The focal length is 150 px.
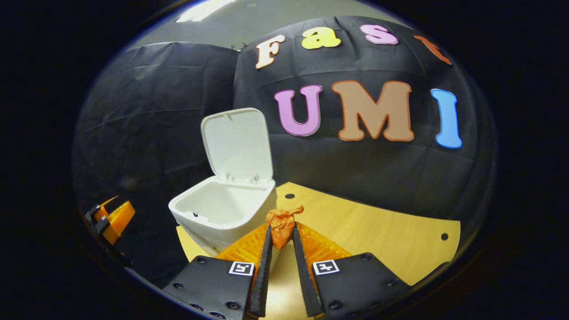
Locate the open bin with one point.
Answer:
(222,215)

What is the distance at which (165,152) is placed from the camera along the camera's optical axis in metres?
1.002

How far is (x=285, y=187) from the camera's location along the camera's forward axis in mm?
822

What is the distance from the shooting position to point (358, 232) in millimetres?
428

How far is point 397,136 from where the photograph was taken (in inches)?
16.82

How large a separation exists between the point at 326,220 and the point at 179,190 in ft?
4.262

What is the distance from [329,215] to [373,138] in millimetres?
409

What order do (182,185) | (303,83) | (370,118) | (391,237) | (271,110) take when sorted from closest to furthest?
(391,237)
(370,118)
(303,83)
(271,110)
(182,185)

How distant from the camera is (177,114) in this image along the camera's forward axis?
2.943 feet

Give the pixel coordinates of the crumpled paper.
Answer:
(282,224)

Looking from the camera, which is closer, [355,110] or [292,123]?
[355,110]

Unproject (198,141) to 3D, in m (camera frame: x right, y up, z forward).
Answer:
(-0.607, 0.279, 0.952)

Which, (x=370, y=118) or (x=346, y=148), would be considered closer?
(x=370, y=118)

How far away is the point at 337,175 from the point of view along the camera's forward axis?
685mm

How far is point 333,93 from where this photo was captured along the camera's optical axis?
0.540 metres

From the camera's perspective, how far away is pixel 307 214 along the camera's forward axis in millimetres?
565

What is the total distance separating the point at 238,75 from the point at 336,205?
102.9 cm

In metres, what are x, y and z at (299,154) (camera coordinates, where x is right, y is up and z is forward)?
(0.110, 0.123, 0.782)

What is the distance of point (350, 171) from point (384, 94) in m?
0.433
